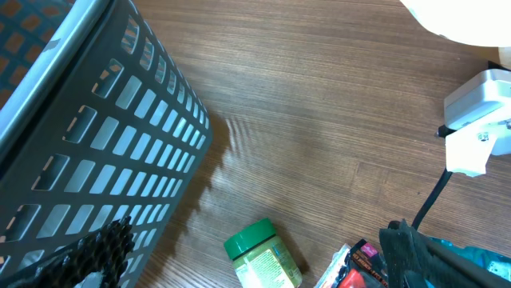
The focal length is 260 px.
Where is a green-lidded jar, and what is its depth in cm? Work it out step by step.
Pixel: (267, 269)
Endpoints: (237, 274), (286, 249)
Span in pixels = √((286 - 237)² + (274 - 249)²) = 55 px
True span ≈ 6.2 cm
Distance from the camera = focal length × true span / span in pixels = 260 × 6.2 / 55 = 29.3 cm
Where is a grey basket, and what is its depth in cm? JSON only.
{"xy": [105, 145], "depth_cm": 19.9}
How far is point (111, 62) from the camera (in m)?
0.169
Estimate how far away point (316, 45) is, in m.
0.409
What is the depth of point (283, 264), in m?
0.286
